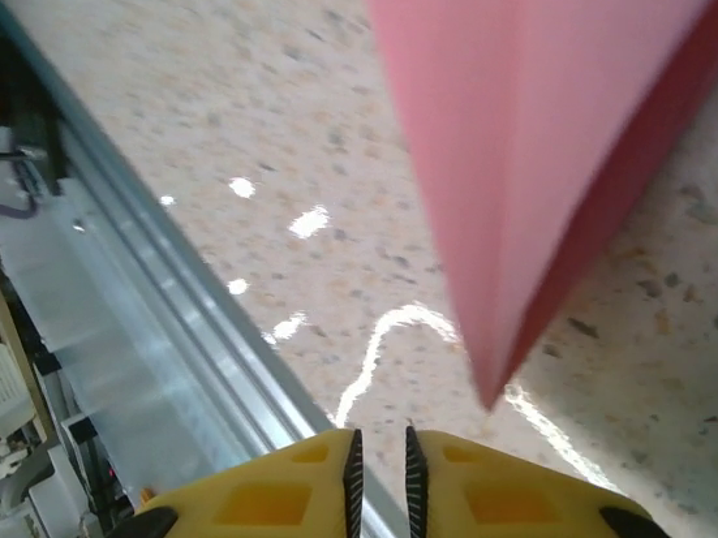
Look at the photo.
[INFO] alignment offset from the gripper's centerline to the pink-red paper at <550, 70>: right 24 mm and up 65 mm
[INFO] the pink-red paper at <550, 70> offset from the jaw tips along pointing direction: 11 mm
